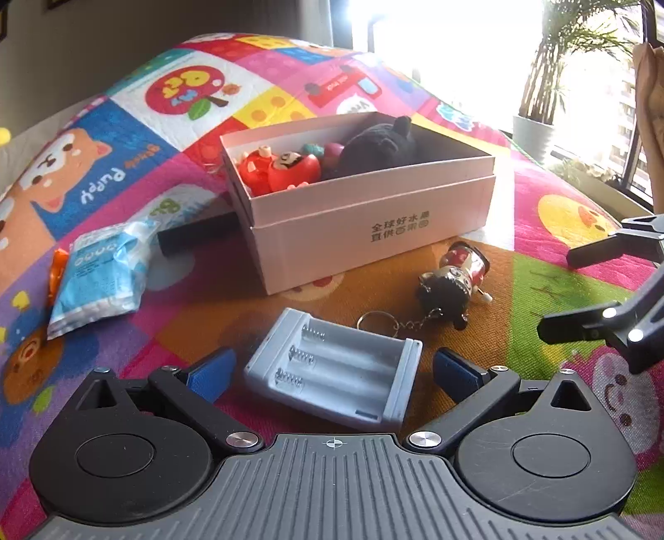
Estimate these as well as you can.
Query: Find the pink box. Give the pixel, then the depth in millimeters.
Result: (373, 216), 197 millimeters
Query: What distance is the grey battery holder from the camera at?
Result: Roughly 146 millimeters
